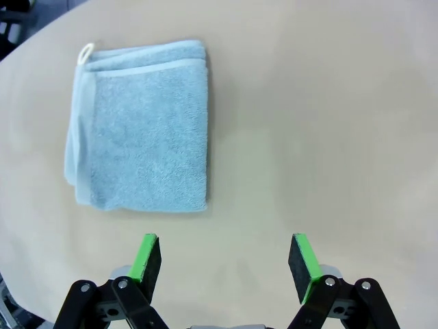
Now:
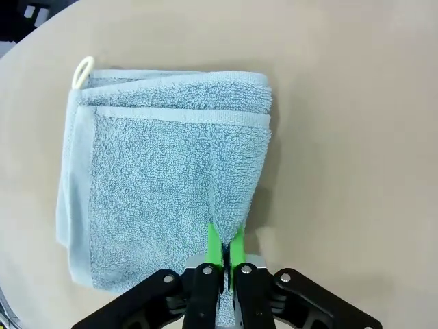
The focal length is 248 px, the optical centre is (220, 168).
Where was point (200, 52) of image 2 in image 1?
[160, 32]
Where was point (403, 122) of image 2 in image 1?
[287, 50]
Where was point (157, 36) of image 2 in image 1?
[133, 26]
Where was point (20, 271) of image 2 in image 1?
[24, 244]
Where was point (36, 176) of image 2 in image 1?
[43, 142]
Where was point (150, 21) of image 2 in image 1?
[128, 18]
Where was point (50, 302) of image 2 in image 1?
[53, 264]
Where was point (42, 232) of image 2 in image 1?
[47, 190]
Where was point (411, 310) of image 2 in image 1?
[340, 189]
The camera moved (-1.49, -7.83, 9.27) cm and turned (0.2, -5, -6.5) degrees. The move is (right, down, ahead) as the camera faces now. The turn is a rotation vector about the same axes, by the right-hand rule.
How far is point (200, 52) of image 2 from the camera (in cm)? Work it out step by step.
Match in image 1: (160, 32)
Lens distortion: too large to triangulate
Estimated depth ≈ 15.7 cm
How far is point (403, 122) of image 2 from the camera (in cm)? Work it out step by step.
Match in image 1: (287, 50)
Lens distortion: too large to triangulate
Estimated depth ≈ 12.3 cm
